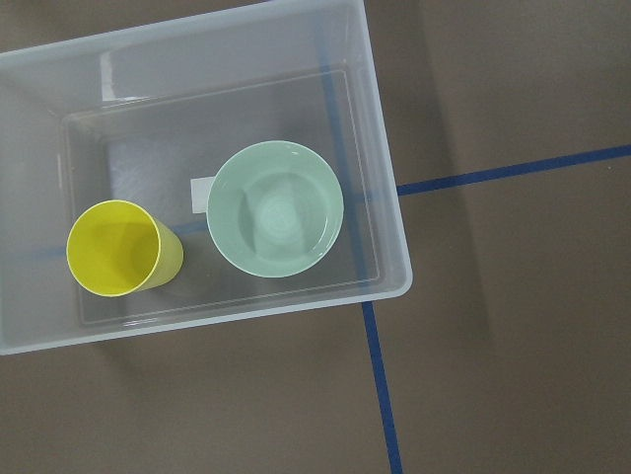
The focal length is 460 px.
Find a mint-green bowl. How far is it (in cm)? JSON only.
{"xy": [274, 214], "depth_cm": 44.1}
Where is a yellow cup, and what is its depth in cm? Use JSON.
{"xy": [121, 252], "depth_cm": 43.1}
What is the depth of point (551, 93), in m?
0.438
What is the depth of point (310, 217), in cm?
43.7
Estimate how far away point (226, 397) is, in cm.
42.4
